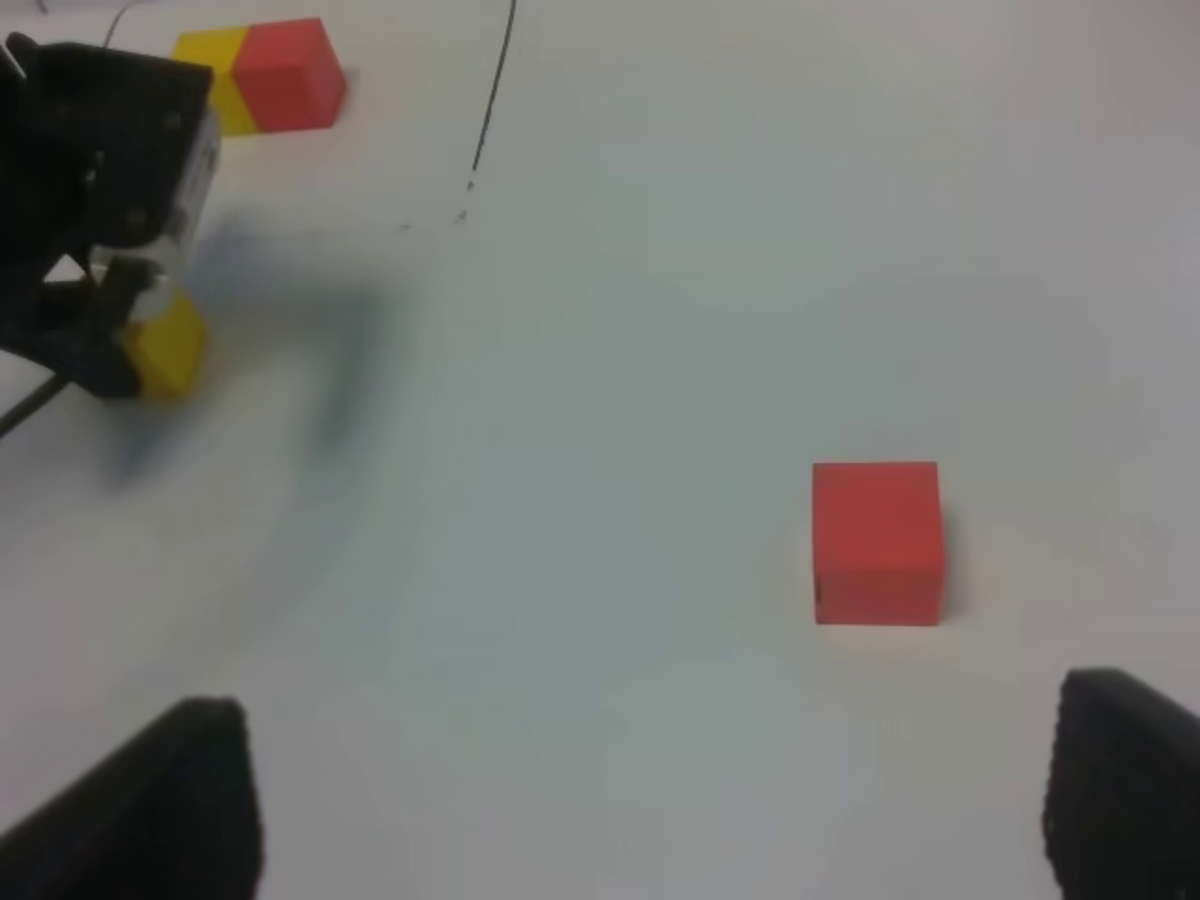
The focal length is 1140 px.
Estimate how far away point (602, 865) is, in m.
0.34
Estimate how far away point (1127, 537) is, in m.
0.38
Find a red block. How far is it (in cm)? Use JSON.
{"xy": [876, 510], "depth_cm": 35.9}
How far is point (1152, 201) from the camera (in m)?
0.47
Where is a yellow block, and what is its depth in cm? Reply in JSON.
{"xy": [207, 47], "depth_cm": 57.2}
